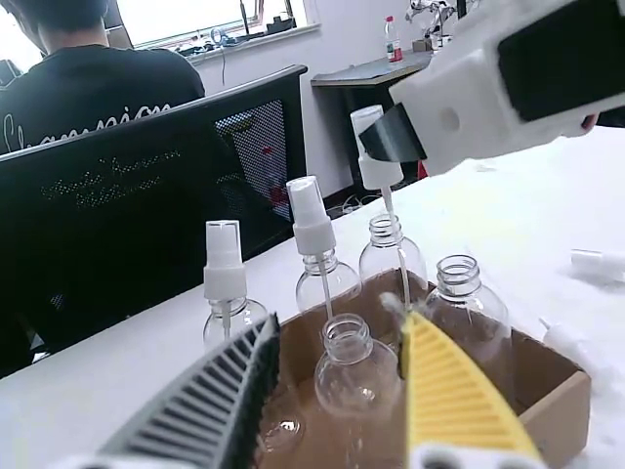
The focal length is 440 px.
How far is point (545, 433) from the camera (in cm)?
20.7
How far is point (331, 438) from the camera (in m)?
0.286
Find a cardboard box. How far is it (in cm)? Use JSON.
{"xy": [548, 422], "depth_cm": 20.5}
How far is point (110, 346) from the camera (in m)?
0.466
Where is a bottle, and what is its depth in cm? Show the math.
Position in the image: (356, 378)
Edge pixels: (316, 391), (400, 390)
Size in pixels = √((400 − 316)² + (391 − 390)²) = 84 px
True size ≈ 3.9 cm
Depth = focal length × true size / size in pixels = 440 × 3.9 / 84 = 20.4 cm
